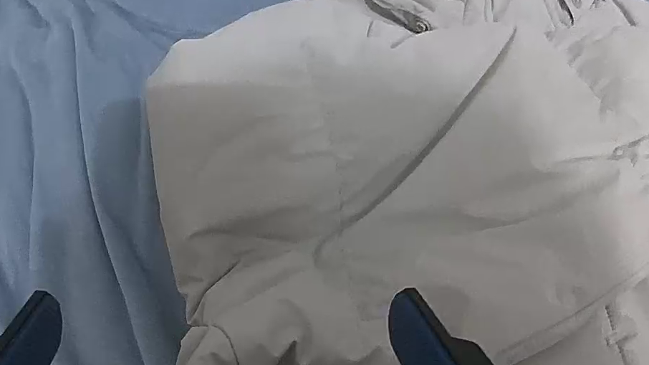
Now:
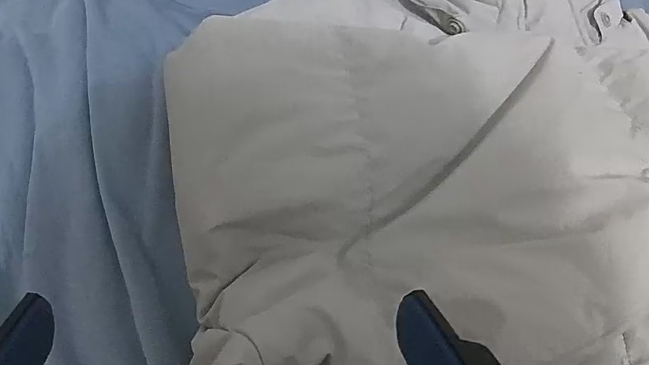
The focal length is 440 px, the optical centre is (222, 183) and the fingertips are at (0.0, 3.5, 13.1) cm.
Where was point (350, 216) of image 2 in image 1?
[322, 216]
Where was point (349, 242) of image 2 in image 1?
[323, 240]
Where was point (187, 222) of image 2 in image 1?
[171, 231]
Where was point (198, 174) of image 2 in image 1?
[178, 186]
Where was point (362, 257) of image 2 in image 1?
[338, 254]
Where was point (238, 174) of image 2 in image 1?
[214, 184]
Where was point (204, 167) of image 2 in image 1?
[183, 179]
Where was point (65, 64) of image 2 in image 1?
[59, 91]
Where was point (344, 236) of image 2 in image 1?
[318, 235]
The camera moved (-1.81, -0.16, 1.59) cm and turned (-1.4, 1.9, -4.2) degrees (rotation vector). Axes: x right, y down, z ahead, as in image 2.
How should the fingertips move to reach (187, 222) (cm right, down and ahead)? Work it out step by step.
Match in image 1: (171, 231)
Lens distortion: small
Corrected for the turn = (171, 231) rotated by (1.4, -1.9, 4.2) degrees = (153, 216)
Disparity in x = 153 - 187 = -34 px
Pixels from centre = 153 - 222 = -69 px
Depth = (focal length * move right - pixels from centre * move ahead) / disparity = (440 * (-1.81) - (-69) * 1.59) / (-34) = (-796.4 - (-109.71)) / (-34) = -686.69 / (-34) = 20.2 cm
Right of the camera = (x - centre x) * depth / focal length = (187 - 222) * 20.2 / 440 = -1.6 cm
Down from the camera = (y - centre y) * depth / focal length = (222 - 183) * 20.2 / 440 = 1.8 cm
Offset = (right, down, depth) - fingertips = (-1.6, 1.8, 20.2) - (0.0, 3.5, 13.1) = (-1.6, -1.7, 7.1) cm
Would closing now pinch that exact spot? no
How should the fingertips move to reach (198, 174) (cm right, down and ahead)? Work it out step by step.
Match in image 1: (178, 186)
Lens distortion: small
Corrected for the turn = (178, 186) rotated by (1.4, -1.9, 4.2) degrees = (164, 171)
Disparity in x = 164 - 198 = -34 px
Pixels from centre = 164 - 222 = -58 px
Depth = (focal length * move right - pixels from centre * move ahead) / disparity = (440 * (-1.81) - (-58) * 1.59) / (-34) = (-796.4 - (-92.22)) / (-34) = -704.18 / (-34) = 20.7 cm
Right of the camera = (x - centre x) * depth / focal length = (198 - 222) * 20.7 / 440 = -1.1 cm
Down from the camera = (y - centre y) * depth / focal length = (174 - 183) * 20.7 / 440 = -0.4 cm
Offset = (right, down, depth) - fingertips = (-1.1, -0.4, 20.7) - (0.0, 3.5, 13.1) = (-1.1, -3.9, 7.6) cm
Would closing now pinch that exact spot? no
